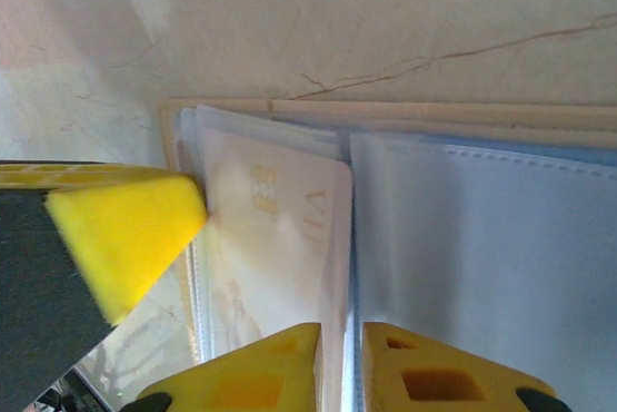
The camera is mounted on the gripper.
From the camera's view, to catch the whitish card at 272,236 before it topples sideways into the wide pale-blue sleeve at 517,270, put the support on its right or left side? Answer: right
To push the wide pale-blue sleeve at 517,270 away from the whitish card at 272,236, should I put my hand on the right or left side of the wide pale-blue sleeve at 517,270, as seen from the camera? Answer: left
